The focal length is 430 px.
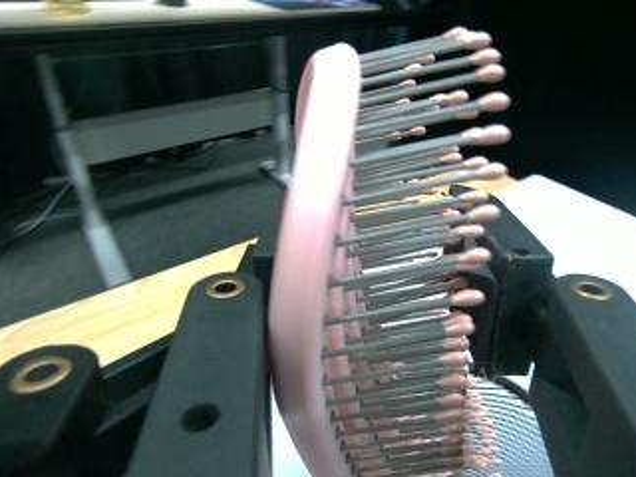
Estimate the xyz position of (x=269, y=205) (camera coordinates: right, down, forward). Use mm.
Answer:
(-191, -132, 1760)

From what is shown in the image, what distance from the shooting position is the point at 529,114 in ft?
3.892

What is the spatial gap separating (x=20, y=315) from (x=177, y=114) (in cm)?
79.3

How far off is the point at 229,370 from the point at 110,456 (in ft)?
0.077

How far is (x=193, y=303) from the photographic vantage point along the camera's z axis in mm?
74

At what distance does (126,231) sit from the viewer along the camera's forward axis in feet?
5.267

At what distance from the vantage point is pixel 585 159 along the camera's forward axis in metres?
1.089

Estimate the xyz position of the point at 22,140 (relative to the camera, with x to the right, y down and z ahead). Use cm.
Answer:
(-95.5, -32.0, 148.3)

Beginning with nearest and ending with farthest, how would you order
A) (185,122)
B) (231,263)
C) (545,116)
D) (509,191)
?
1. (231,263)
2. (509,191)
3. (545,116)
4. (185,122)

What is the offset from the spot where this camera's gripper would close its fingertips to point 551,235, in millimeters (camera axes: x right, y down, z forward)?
(220, -5, 312)

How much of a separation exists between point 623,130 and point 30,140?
5.791ft

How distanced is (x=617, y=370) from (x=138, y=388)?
2.84 inches

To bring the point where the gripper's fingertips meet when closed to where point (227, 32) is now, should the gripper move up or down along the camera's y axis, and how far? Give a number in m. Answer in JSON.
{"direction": "up", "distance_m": 0.458}

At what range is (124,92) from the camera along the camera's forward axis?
1620 mm

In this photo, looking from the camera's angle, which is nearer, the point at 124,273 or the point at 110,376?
the point at 110,376

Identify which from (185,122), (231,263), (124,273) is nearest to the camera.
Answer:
(231,263)

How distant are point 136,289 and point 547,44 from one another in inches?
46.71

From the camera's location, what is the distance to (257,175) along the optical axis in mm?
1969

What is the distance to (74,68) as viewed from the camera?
1502mm

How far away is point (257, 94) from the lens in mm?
1707

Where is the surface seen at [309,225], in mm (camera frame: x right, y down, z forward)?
(-1, -2, 73)

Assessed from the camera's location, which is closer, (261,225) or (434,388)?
(434,388)

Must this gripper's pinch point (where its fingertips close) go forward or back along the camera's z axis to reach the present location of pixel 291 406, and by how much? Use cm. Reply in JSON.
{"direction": "back", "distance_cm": 3.4}

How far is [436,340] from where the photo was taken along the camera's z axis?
0.085 meters

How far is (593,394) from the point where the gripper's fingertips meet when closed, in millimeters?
60

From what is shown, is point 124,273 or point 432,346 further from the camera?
point 124,273

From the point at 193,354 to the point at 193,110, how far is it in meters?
1.662
